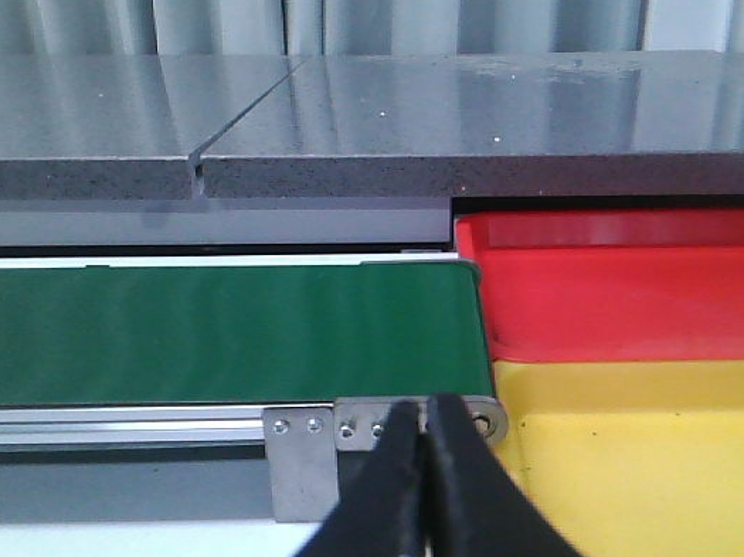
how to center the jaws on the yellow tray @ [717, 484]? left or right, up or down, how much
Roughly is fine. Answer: Right by 15 cm, then down by 17 cm.
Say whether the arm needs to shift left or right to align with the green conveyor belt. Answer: Left.
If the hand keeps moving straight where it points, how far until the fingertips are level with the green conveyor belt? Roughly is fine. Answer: Approx. 25 cm.
